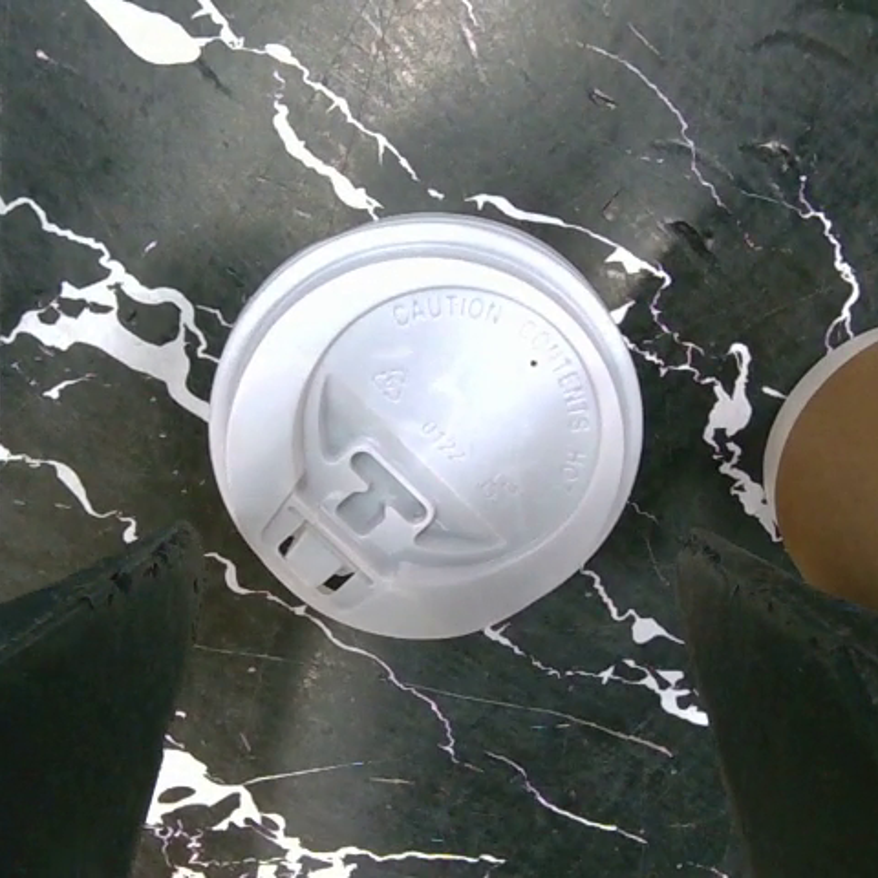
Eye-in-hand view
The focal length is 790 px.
> Compute the distance along the gripper's forward axis from the finger tips to the white plastic lid at (x=428, y=403). Report lengths in cm. Use a full sentence.
The white plastic lid at (x=428, y=403) lies ahead of the gripper tips, along the gripper axis, by 2 cm.
